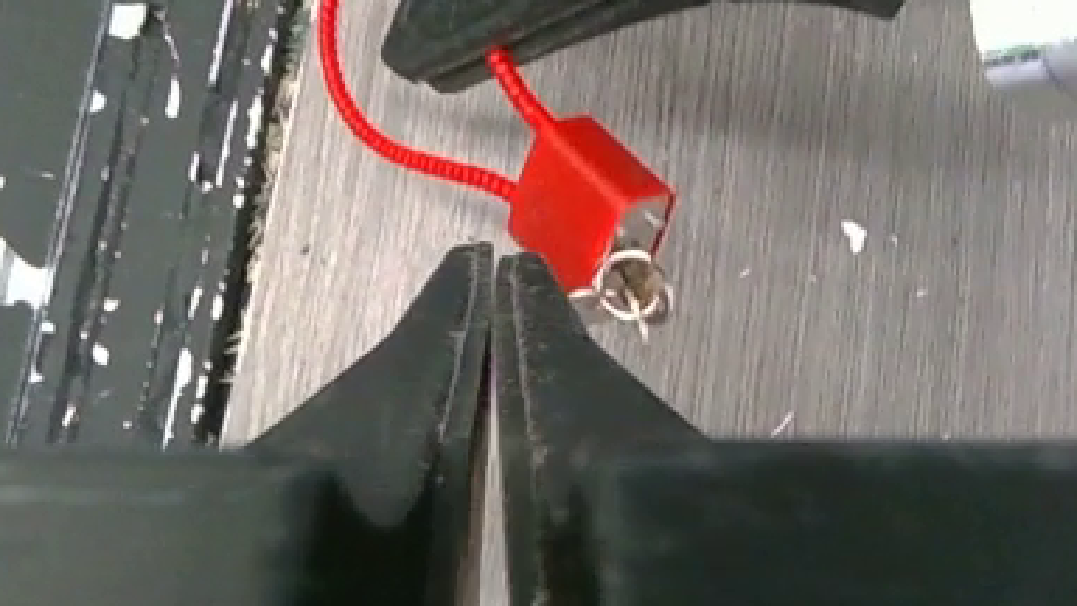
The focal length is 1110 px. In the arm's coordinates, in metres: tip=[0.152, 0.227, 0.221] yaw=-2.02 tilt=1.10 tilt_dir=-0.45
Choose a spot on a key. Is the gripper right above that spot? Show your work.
Key: at (632, 284)
Going straight down, the gripper lands at: (512, 343)
Gap right in the picture ≈ 0.027 m
Gap up in the picture ≈ 0.006 m
Picture right, in the arm's axes = (cos(yaw), sin(yaw)) = (cos(-2.02), sin(-2.02)) = (-0.434, -0.901)
Picture up, in the arm's axes = (-sin(yaw), cos(yaw)) = (0.901, -0.434)
Move = gap right * picture right + gap up * picture up = 0.027 * (-0.434, -0.901) + 0.006 * (0.901, -0.434) = (-0.006, -0.027) m
Target = tip + move = (0.152, 0.227) + (-0.006, -0.027) = (0.146, 0.200) m
Length of the move = sqrt((-0.006)^2 + (-0.027)^2) = 0.028 m
Lined up (within 0.02 m)? 0.028 >= 0.02, so no
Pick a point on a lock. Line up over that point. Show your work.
Lock: at (590, 203)
Going straight down, the gripper lands at: (512, 343)
Gap right in the picture ≈ 0.018 m
Gap up in the picture ≈ 0.023 m
Picture right, in the arm's axes = (cos(yaw), sin(yaw)) = (cos(-2.02), sin(-2.02)) = (-0.434, -0.901)
Picture up, in the arm's axes = (-sin(yaw), cos(yaw)) = (0.901, -0.434)
Move = gap right * picture right + gap up * picture up = 0.018 * (-0.434, -0.901) + 0.023 * (0.901, -0.434) = (0.013, -0.026) m
Target = tip + move = (0.152, 0.227) + (0.013, -0.026) = (0.165, 0.201) m
Length of the move = sqrt(0.013^2 + (-0.026)^2) = 0.029 m
Lined up before the move (within 0.02 m)? 0.029 >= 0.02, so no
